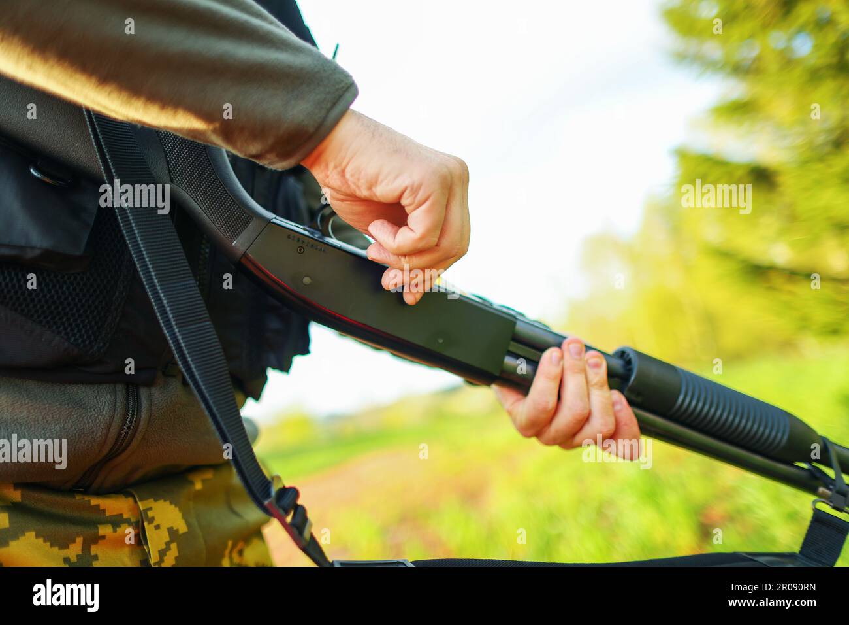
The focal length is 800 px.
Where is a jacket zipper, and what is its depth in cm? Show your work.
Position in the image: (118, 440)
Endpoints: (84, 489), (138, 387)
Apparent size = √((138 - 84)² + (489 - 387)²) = 115 px
Physical size ≈ 9.9 cm
Depth = focal length · physical size / apparent size = 800 · 9.9 / 115 = 68.9 cm
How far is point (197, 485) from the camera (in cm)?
80.0
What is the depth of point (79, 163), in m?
0.658
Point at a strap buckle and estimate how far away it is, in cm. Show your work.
Position in the image: (289, 511)
Endpoints: (272, 477), (305, 544)
Apparent size = √((305 - 272)² + (544 - 477)²) = 75 px
Physical size ≈ 6.1 cm
Depth = focal length · physical size / apparent size = 800 · 6.1 / 75 = 65.1 cm
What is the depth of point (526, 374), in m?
0.902
